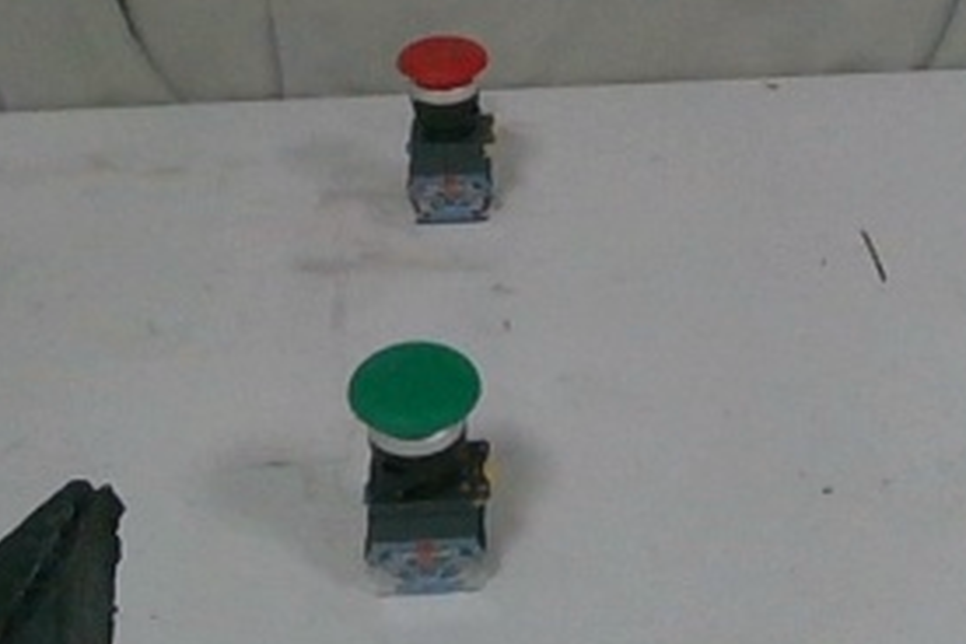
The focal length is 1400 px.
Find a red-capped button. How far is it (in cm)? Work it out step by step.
Pixel: (439, 61)
Edges: (397, 63), (488, 63)
Span in pixels = 488 − 397 = 91 px
Actual span ≈ 3.8 cm
Depth = focal length × actual span / span in pixels = 1400 × 3.8 / 91 = 58.5 cm
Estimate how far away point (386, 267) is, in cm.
58.3
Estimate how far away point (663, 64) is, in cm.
70.4
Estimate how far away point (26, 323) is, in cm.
55.8
